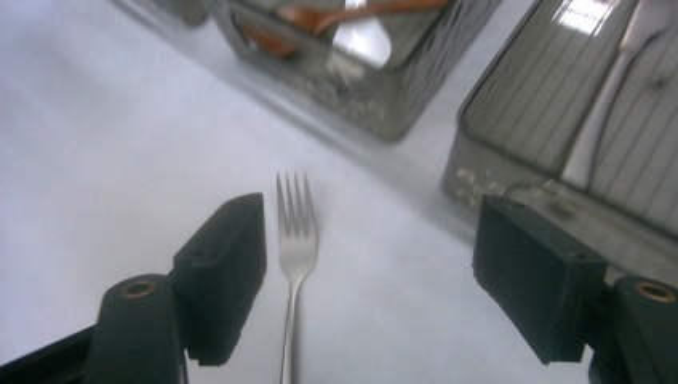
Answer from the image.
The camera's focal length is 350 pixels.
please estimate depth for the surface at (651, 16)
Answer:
Around 22.5 cm.
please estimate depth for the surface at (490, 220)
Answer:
Around 8.9 cm.
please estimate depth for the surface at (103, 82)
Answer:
Around 28.3 cm.
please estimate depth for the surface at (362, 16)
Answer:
Around 24.1 cm.
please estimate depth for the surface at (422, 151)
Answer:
Around 22.2 cm.
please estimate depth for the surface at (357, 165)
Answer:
Around 22.6 cm.
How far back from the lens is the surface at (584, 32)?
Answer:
Around 22.8 cm.
